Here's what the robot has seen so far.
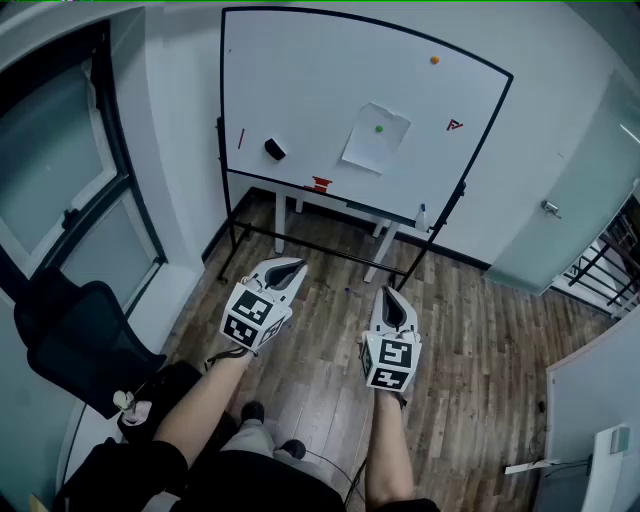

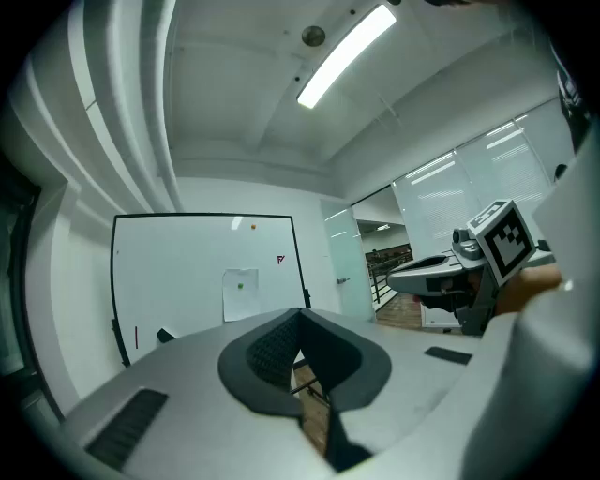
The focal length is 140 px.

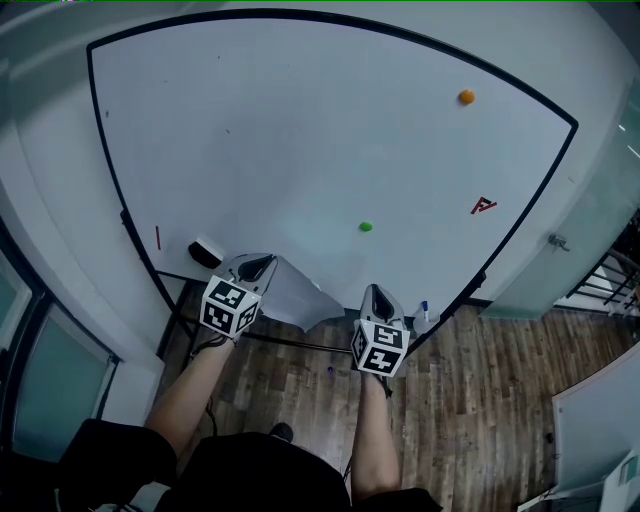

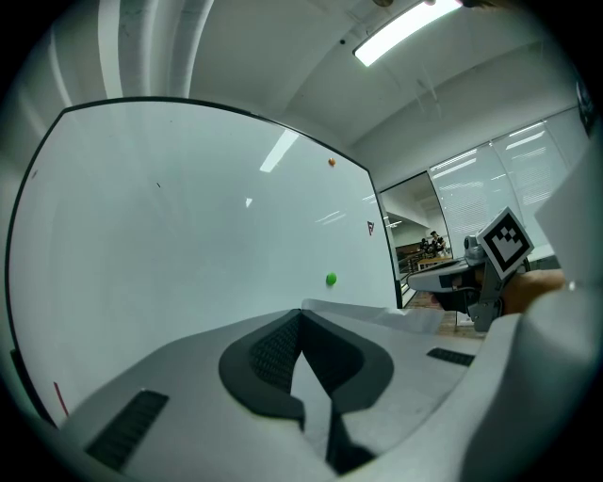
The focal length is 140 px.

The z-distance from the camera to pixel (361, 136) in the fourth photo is 2.4 m.
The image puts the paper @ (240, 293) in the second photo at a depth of 0.8 m.
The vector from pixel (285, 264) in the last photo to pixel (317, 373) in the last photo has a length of 0.2 m.
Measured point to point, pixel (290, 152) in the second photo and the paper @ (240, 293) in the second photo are 2.7 m apart.
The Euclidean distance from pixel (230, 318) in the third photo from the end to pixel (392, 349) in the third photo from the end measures 0.9 m.
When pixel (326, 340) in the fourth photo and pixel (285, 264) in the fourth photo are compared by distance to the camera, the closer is pixel (326, 340) in the fourth photo.
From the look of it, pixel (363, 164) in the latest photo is 2.6 m from the camera.
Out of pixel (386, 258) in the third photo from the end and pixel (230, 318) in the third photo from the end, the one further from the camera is pixel (386, 258) in the third photo from the end.
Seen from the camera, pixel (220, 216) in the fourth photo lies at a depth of 0.2 m.
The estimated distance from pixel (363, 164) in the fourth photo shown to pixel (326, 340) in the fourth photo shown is 3.2 m.
